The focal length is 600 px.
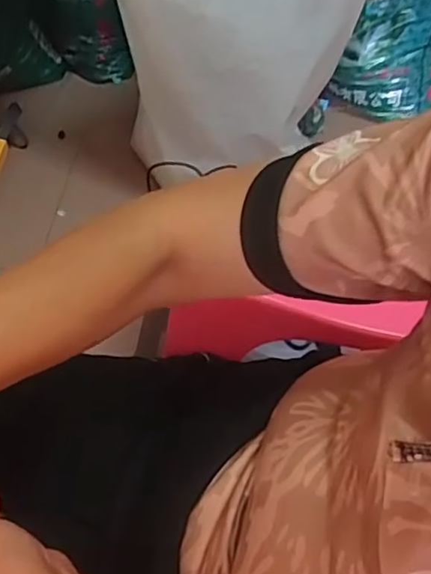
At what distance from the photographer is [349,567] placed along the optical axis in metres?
0.298

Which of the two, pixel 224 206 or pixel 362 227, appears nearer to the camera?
pixel 362 227

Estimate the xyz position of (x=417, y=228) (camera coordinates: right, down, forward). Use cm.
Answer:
(8.6, -2.4, 28.8)

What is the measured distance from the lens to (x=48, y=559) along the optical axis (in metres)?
0.333

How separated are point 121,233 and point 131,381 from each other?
0.205 meters

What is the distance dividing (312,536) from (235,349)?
28.9 cm

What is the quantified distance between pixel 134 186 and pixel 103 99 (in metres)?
0.259

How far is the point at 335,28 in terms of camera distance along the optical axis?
919mm

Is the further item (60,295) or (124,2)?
(124,2)

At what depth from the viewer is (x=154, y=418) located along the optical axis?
503 mm

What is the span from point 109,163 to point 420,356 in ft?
3.468

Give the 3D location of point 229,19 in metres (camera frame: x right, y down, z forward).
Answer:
(0.011, -0.365, 0.873)

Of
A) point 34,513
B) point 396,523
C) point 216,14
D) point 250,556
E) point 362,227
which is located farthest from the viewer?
point 216,14

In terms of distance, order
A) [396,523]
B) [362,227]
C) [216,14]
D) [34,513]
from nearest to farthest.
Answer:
[396,523] < [362,227] < [34,513] < [216,14]

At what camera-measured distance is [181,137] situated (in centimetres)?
103.3

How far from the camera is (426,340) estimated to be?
309mm

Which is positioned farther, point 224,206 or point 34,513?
point 34,513

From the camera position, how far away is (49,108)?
4.443ft

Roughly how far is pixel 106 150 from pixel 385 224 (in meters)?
1.103

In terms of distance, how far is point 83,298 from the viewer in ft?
1.082

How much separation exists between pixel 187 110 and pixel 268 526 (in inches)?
30.27

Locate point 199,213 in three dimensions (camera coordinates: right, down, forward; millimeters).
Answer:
(-11, -40, 344)

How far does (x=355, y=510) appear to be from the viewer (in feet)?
1.008
